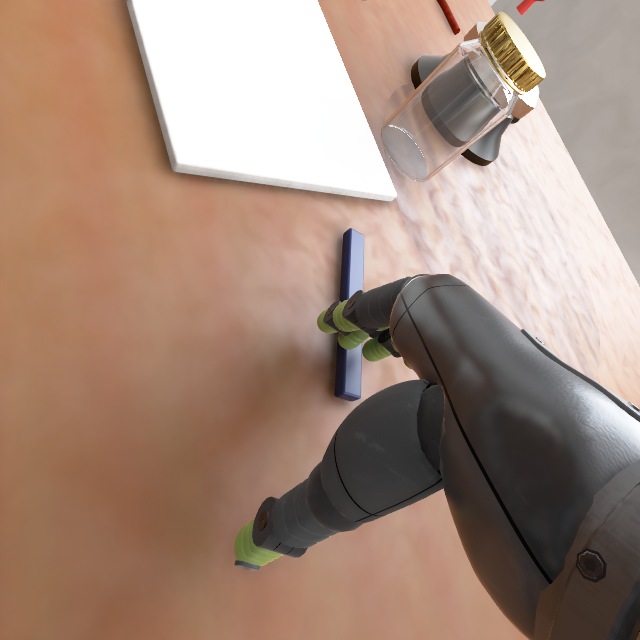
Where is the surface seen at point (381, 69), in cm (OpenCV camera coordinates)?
(7.2, -29.2, 44.7)

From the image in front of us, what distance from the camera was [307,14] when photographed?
36.9 centimetres

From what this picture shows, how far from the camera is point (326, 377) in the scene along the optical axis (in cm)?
23.6

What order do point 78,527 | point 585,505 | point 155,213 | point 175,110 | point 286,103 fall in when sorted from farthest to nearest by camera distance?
point 286,103 → point 175,110 → point 155,213 → point 78,527 → point 585,505

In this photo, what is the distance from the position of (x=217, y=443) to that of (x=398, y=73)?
1.592ft

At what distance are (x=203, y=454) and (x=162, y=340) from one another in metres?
0.06

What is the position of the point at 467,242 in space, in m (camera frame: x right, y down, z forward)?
(0.158, -0.083, 0.412)

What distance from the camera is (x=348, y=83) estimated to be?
0.37 metres

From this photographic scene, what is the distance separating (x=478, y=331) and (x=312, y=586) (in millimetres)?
158

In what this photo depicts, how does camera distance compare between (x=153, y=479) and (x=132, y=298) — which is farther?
(x=132, y=298)

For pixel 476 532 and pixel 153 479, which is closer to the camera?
pixel 476 532

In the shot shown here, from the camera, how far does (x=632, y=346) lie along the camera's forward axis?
24.72 inches

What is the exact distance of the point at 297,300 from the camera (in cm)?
24.4

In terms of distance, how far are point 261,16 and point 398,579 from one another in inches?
16.64

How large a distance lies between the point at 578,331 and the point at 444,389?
519 millimetres

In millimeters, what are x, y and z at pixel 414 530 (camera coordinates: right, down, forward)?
(57, 128, 233)

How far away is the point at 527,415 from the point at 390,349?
0.14 meters

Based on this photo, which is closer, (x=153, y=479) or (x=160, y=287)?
(x=153, y=479)

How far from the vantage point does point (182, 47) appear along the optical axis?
252mm

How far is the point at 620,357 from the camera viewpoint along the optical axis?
1.879 feet

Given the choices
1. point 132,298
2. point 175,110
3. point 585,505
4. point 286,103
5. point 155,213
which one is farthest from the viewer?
point 286,103

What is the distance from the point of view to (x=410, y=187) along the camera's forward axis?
1.256 ft

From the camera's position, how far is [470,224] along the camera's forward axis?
43.3 cm
